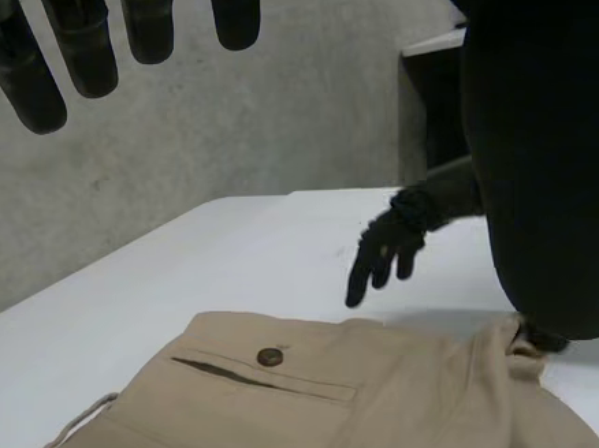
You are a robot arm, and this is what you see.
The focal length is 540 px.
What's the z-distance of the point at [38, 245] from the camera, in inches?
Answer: roughly 27.8 inches
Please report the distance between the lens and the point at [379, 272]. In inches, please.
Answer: roughly 14.7 inches
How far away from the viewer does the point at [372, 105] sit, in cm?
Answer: roughly 157.1 centimeters
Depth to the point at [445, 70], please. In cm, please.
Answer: roughly 187.2 centimeters
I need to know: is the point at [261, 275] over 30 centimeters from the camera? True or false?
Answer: true
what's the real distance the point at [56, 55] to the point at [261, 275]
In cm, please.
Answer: roughly 43.6 centimeters
